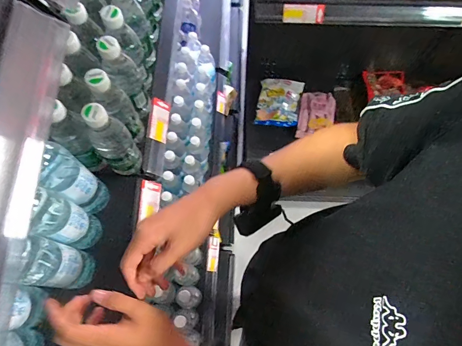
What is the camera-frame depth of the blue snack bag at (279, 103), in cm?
132.5
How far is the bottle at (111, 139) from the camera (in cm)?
55.1
